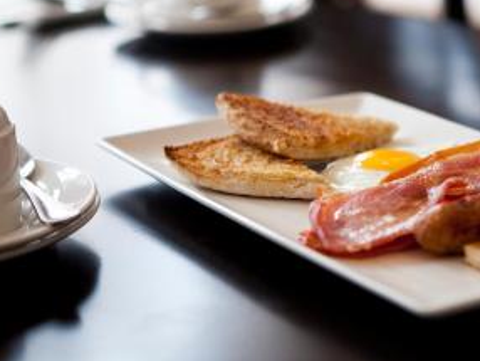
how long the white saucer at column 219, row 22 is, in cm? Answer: 16.4cm
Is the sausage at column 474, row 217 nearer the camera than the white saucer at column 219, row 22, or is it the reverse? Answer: the sausage
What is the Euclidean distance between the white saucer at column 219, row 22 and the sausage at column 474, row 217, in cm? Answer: 60.0cm
